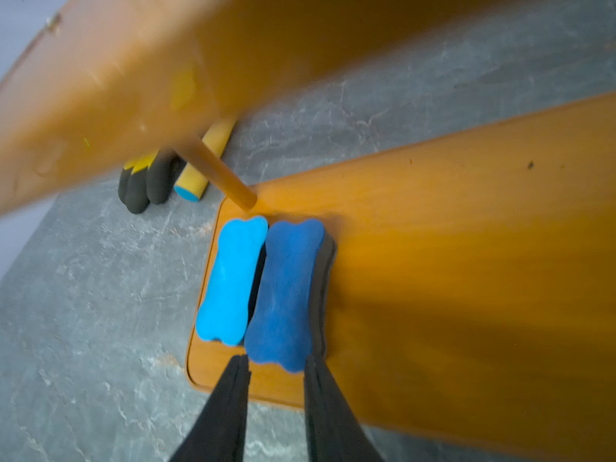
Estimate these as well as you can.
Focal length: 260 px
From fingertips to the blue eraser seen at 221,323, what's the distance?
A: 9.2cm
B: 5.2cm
B
